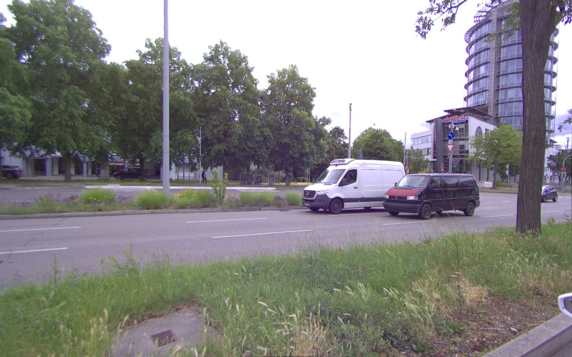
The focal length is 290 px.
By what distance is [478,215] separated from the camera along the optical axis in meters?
12.9

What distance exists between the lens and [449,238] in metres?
6.06

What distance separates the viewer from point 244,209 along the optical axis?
45.6ft

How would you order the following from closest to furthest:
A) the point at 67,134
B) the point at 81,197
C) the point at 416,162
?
the point at 81,197 < the point at 67,134 < the point at 416,162

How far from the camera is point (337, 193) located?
45.0ft

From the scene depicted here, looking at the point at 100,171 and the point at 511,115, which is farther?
the point at 511,115

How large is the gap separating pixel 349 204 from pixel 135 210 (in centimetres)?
944

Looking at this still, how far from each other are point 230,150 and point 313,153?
10438 millimetres

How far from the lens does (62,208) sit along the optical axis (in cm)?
1121

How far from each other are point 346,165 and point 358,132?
67.0 meters

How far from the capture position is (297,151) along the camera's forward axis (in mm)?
35479

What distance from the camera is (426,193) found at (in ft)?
40.8

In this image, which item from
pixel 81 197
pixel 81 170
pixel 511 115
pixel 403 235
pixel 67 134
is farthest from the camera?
pixel 511 115

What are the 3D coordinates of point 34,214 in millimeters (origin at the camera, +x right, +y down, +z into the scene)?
(-9140, 1178, 10569)

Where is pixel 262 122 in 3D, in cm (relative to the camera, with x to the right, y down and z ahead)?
(-299, -644, 3379)

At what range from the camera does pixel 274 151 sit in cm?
3512

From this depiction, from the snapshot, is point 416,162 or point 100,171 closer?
point 100,171

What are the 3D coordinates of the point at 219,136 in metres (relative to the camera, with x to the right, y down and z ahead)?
(-7.67, -4.69, 32.69)

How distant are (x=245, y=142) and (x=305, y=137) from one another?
22.6 feet

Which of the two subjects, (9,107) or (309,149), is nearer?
(9,107)

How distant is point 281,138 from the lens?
1323 inches

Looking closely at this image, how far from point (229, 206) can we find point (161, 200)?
302 centimetres

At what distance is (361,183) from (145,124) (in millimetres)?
24368
